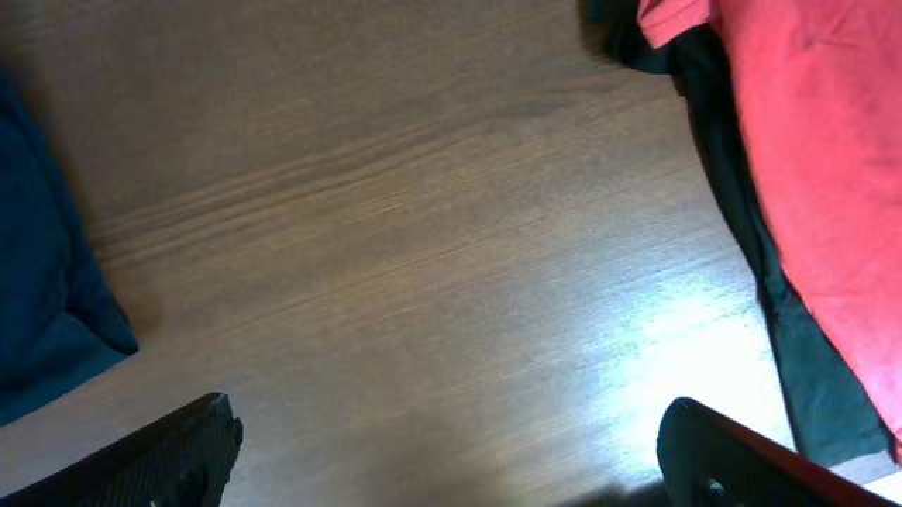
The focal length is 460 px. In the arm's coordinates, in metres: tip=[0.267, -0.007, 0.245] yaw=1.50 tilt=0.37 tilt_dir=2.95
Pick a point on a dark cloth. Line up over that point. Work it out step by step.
Dark cloth: at (66, 337)
Spot straight below the gripper: (432, 277)
Gap right in the picture ≈ -0.261 m
Gap up in the picture ≈ -0.041 m
Picture right, in the arm's axes = (cos(yaw), sin(yaw)) = (cos(1.50), sin(1.50)) = (0.071, 0.997)
Picture up, in the arm's axes = (-sin(yaw), cos(yaw)) = (-0.997, 0.071)
Move = gap right · picture right + gap up · picture up = -0.261 · (0.071, 0.997) + (-0.041) · (-0.997, 0.071) = (0.022, -0.263) m
Goal = tip + move = (0.267, -0.007) + (0.022, -0.263) = (0.289, -0.270) m
Length of the move = √(0.022² + (-0.263)²) = 0.264 m
Lined up before moving (within 0.02 m)? 0.264 ≥ 0.02, so no
